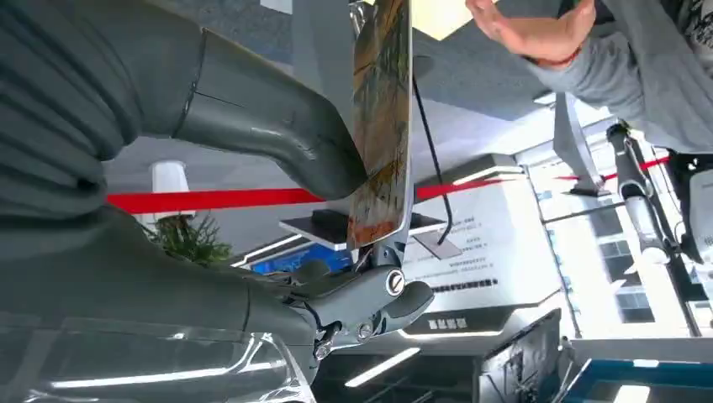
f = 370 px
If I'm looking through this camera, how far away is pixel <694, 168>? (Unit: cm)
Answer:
144.7
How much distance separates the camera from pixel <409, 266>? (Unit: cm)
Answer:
675.8
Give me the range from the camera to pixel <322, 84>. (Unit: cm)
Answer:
129.4
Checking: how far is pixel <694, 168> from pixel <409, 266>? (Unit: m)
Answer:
5.483
